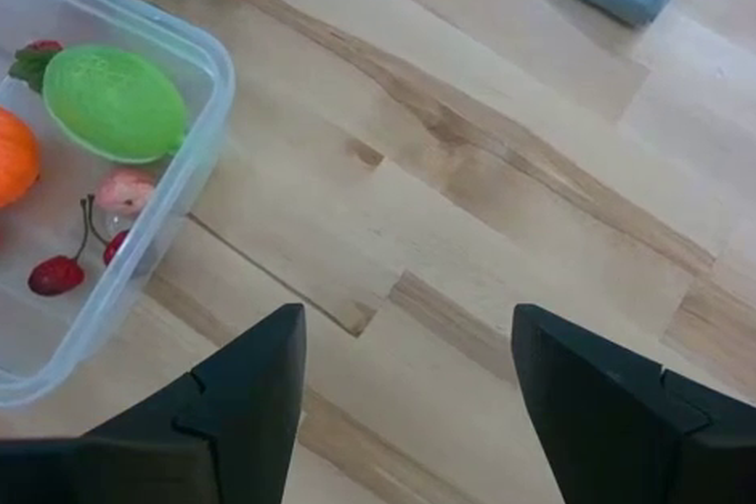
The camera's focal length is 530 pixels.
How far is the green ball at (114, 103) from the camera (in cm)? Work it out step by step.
Physical size ≈ 5.0 cm
Edges: (91, 150), (138, 55)
Size in pixels = √((138 − 91)² + (150 − 55)²) = 106 px
Depth = focal length × physical size / size in pixels = 530 × 5.0 / 106 = 25.0 cm
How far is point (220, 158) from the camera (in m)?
0.283
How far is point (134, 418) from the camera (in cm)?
6.1
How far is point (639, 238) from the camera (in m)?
0.280
